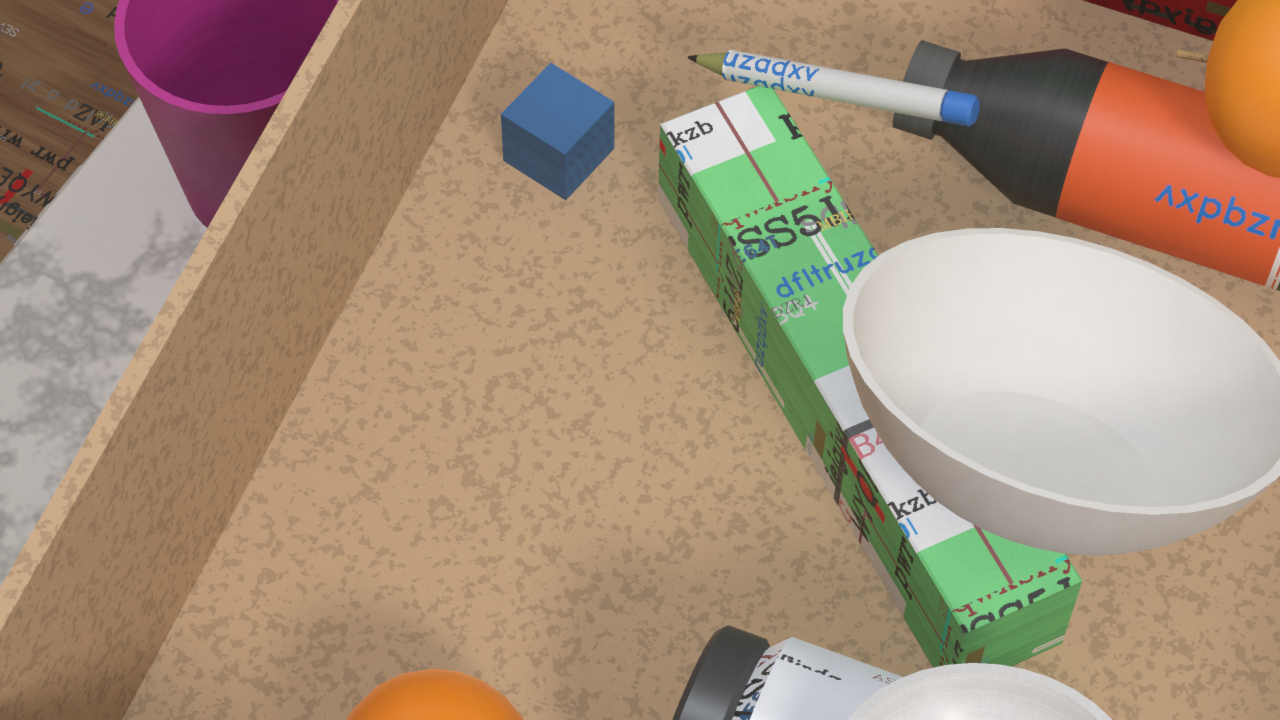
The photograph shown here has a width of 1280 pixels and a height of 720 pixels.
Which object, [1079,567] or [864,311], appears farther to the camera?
[1079,567]

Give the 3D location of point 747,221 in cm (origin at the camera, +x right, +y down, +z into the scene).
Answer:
(3.3, -4.3, 85.8)

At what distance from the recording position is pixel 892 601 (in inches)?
33.07

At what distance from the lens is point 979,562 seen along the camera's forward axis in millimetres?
798

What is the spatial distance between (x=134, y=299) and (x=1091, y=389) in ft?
1.007

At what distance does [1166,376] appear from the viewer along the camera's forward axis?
2.701 ft

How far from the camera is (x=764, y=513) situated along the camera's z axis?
2.805 ft

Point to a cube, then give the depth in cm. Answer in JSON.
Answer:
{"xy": [558, 131], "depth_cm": 89.6}

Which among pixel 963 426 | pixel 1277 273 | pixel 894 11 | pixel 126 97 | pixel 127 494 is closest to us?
pixel 127 494

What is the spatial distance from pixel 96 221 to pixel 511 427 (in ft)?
0.522

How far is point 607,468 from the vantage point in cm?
86.2

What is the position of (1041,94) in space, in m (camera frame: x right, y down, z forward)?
(0.127, -0.084, 0.875)

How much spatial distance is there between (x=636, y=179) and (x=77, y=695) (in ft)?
0.861

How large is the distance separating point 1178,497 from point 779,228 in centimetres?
15.1

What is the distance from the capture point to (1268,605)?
33.09 inches

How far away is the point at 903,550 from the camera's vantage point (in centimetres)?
81.1

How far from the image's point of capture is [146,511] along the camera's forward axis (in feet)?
2.551

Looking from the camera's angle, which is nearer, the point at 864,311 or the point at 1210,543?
the point at 864,311

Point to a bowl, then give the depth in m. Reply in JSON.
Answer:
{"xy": [1062, 389], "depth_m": 0.831}
